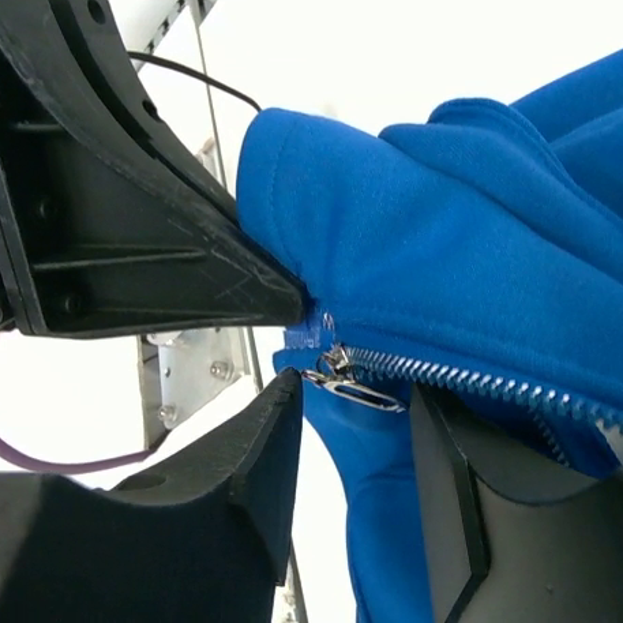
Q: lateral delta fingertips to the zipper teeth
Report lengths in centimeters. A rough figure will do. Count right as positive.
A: 3
